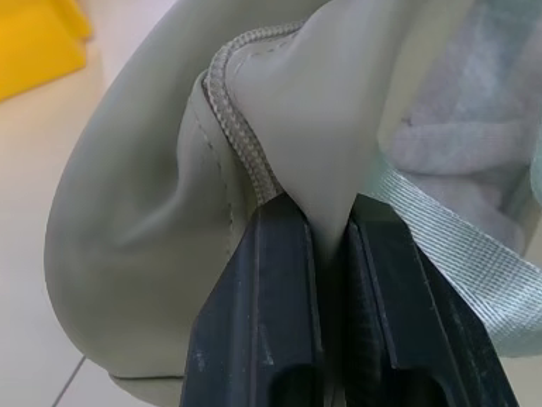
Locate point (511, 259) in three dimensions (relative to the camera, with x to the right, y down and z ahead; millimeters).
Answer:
(42, 10, 98)

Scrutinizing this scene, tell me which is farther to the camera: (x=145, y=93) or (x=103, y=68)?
(x=103, y=68)

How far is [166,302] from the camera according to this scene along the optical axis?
0.345ft

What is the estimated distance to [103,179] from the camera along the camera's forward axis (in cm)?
10.2

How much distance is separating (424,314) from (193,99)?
52 millimetres

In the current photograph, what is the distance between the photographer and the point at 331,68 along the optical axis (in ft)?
0.271

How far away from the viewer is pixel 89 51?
38.1cm

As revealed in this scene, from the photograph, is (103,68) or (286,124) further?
(103,68)

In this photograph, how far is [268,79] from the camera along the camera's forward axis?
0.282ft

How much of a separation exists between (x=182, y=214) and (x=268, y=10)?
0.158 ft

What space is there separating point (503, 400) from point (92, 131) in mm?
83

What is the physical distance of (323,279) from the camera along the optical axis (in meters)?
0.083

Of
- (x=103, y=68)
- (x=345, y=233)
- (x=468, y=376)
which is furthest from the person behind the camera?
(x=103, y=68)

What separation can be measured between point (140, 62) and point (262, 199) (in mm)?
44

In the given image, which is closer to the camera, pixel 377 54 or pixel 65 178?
pixel 377 54

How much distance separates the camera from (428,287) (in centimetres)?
6.9

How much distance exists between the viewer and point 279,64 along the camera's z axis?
87mm

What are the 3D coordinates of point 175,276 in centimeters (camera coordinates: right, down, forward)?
(-1.8, 1.3, 10.3)

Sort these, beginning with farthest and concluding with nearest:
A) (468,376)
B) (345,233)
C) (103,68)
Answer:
(103,68) > (345,233) > (468,376)

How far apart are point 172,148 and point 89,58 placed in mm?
309

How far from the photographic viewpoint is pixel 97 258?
0.102m

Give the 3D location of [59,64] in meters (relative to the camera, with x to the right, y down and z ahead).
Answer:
(-0.141, -0.093, 0.364)
